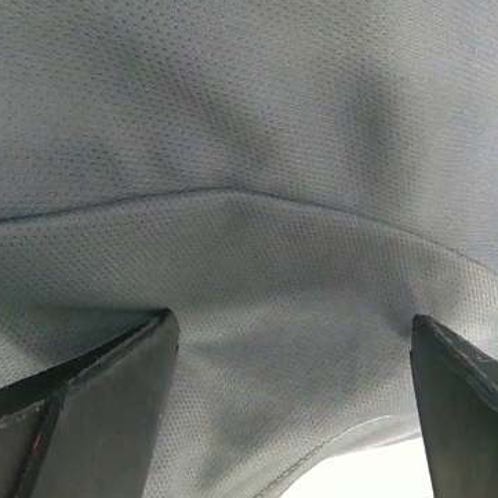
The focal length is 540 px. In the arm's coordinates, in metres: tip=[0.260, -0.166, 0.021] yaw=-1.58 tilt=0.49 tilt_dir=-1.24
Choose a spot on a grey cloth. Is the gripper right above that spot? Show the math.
Grey cloth: at (301, 140)
Going straight down, the gripper lands at: (283, 316)
Gap right in the picture: about 0.009 m
Gap up in the picture: about 0.051 m
Picture right, in the arm's axes = (cos(yaw), sin(yaw)) = (cos(-1.58), sin(-1.58)) = (-0.009, -1.000)
Picture up, in the arm's axes = (-sin(yaw), cos(yaw)) = (1.000, -0.009)
Move = gap right * picture right + gap up * picture up = 0.009 * (-0.009, -1.000) + 0.051 * (1.000, -0.009) = (0.051, -0.009) m
Goal = tip + move = (0.260, -0.166) + (0.051, -0.009) = (0.311, -0.175) m
Distance to move = sqrt(0.051^2 + (-0.009)^2) = 0.052 m
Lined up (within 0.02 m)? 0.052 >= 0.02, so no
